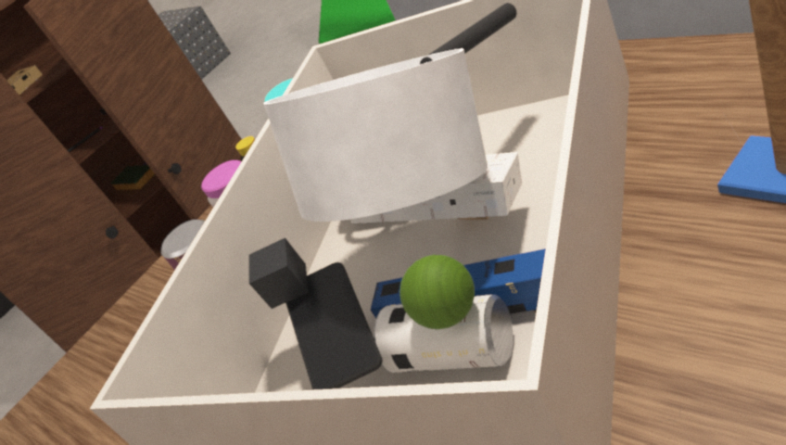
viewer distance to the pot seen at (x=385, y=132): 638 millimetres
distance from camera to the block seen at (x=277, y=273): 745 millimetres
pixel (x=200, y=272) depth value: 776 millimetres
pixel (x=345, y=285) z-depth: 767 millimetres
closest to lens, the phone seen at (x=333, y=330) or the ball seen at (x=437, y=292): The ball
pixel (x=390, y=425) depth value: 534 millimetres
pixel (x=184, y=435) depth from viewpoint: 631 millimetres
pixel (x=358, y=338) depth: 716 millimetres
